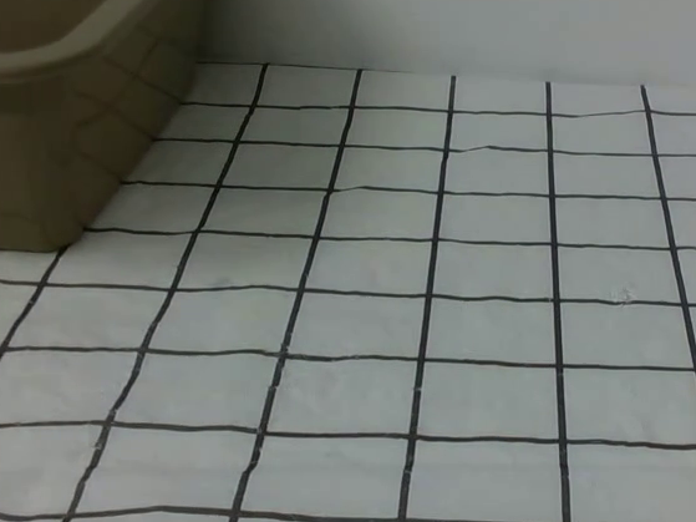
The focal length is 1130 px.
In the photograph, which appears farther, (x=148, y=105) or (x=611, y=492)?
(x=148, y=105)

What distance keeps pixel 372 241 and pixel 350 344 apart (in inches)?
2.73

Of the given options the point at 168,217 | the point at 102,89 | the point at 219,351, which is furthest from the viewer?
the point at 168,217

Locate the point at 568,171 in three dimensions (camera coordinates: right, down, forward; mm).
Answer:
(98, -40, 500)

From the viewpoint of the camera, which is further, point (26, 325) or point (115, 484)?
point (26, 325)

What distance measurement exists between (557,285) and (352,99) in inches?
7.33

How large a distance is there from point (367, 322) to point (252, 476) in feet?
0.284

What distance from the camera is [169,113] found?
0.546 meters

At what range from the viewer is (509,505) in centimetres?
32.7

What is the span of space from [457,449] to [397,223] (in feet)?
0.459

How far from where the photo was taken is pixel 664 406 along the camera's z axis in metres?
0.361

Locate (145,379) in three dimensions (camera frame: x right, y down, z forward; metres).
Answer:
(-0.067, 0.040, 0.388)

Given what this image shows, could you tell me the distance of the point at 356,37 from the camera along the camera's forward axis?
0.587 m

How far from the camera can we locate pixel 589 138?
526mm

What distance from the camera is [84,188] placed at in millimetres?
451

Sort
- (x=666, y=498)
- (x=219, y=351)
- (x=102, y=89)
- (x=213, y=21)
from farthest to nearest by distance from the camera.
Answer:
1. (x=213, y=21)
2. (x=102, y=89)
3. (x=219, y=351)
4. (x=666, y=498)

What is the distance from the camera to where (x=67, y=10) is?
58.6 cm

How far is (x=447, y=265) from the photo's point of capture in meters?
0.438

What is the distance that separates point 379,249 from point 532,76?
17.6cm

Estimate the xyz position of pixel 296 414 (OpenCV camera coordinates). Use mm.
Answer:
(-17, 50, 368)

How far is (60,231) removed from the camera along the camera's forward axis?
0.450 metres

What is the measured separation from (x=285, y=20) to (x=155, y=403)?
27.3 centimetres
